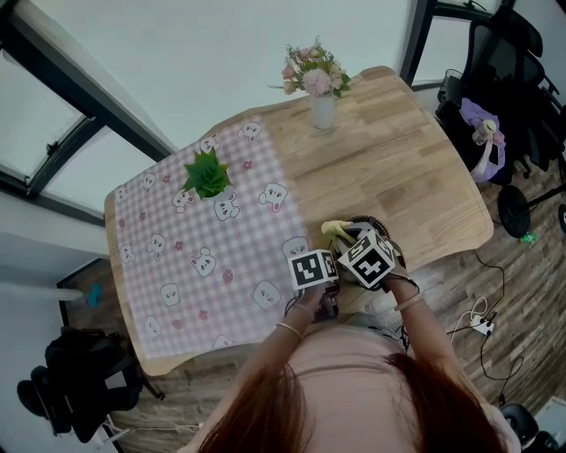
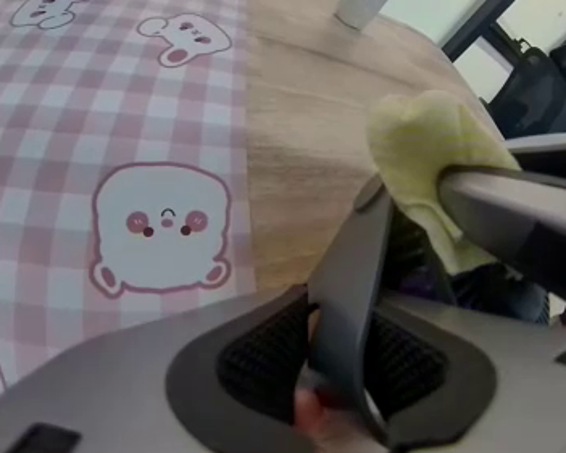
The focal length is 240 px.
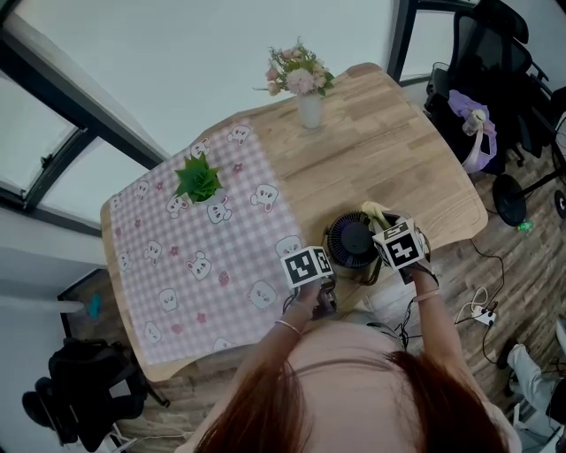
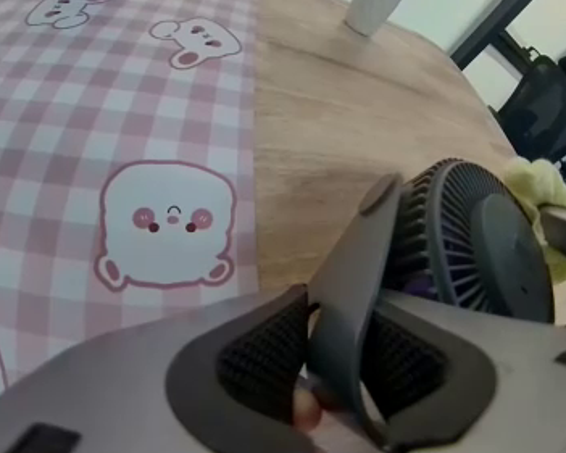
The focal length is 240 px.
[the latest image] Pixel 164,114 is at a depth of 16 centimeters.
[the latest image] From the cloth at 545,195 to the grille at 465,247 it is 11 centimeters.
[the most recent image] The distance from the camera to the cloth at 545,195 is 12 centimeters.
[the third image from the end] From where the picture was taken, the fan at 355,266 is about 11 centimeters away.
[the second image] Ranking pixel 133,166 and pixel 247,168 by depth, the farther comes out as pixel 247,168.
